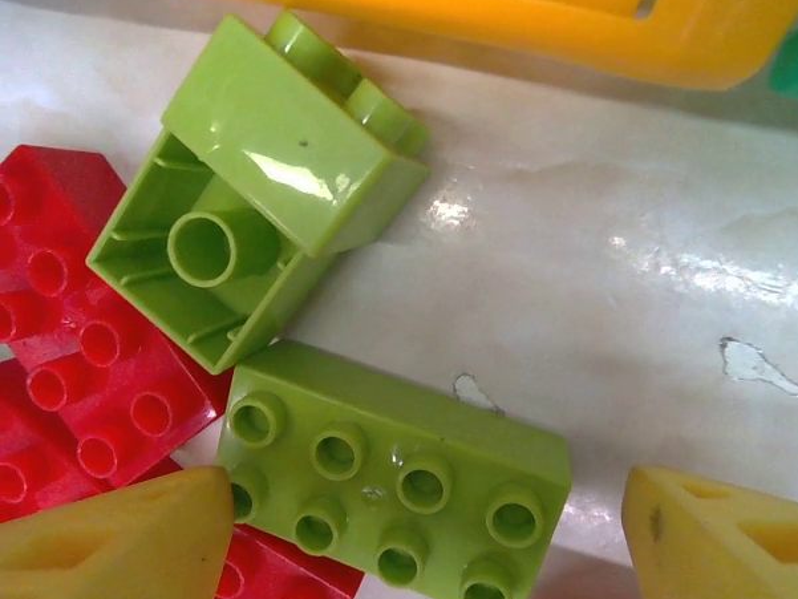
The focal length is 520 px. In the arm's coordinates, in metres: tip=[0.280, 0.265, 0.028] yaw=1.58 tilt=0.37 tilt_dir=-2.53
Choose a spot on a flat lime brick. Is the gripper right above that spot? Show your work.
Flat lime brick: pixel (399, 462)
Going straight down, the gripper lands at: (428, 492)
Offset right in the image ≈ -0.006 m
Offset up in the image ≈ 0.006 m
Image right, in the arm's axes = (cos(yaw), sin(yaw)) = (cos(1.58), sin(1.58)) = (-0.009, 1.000)
Image up, in the arm's axes = (-sin(yaw), cos(yaw)) = (-1.000, -0.009)
Move = offset right × image right + offset up × image up = -0.006 × (-0.009, 1.000) + 0.006 × (-1.000, -0.009) = (-0.006, -0.006) m
New position = tip + move = (0.280, 0.265) + (-0.006, -0.006) = (0.274, 0.259) m
Distance to move = √((-0.006)² + (-0.006)²) = 0.008 m
Lined up (within 0.02 m)? 0.008 < 0.02, so yes
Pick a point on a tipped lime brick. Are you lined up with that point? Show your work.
Tipped lime brick: pixel (266, 183)
Going straight down, the gripper lands at: (428, 492)
Offset right in the image ≈ -0.022 m
Offset up in the image ≈ 0.054 m
Image right, in the arm's axes = (cos(yaw), sin(yaw)) = (cos(1.58), sin(1.58)) = (-0.009, 1.000)
Image up, in the arm's axes = (-sin(yaw), cos(yaw)) = (-1.000, -0.009)
Move = offset right × image right + offset up × image up = -0.022 × (-0.009, 1.000) + 0.054 × (-1.000, -0.009) = (-0.054, -0.022) m
New position = tip + move = (0.280, 0.265) + (-0.054, -0.022) = (0.226, 0.243) m
Distance to move = √((-0.054)² + (-0.022)²) = 0.058 m
Lined up (within 0.02 m)? 0.058 ≥ 0.02, so no
